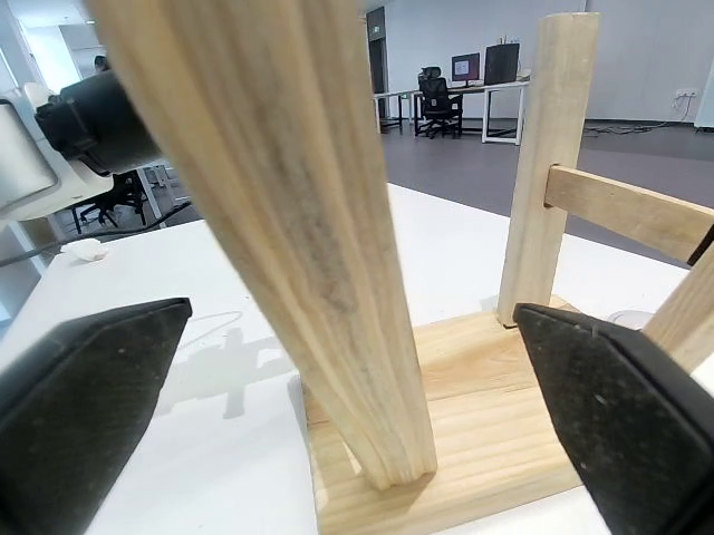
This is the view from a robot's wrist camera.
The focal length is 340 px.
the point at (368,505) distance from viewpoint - 18.3cm
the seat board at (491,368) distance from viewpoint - 25.0cm
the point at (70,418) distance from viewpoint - 5.8cm
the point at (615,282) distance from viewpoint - 36.0cm
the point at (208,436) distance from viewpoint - 24.4cm
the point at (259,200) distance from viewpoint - 7.4cm
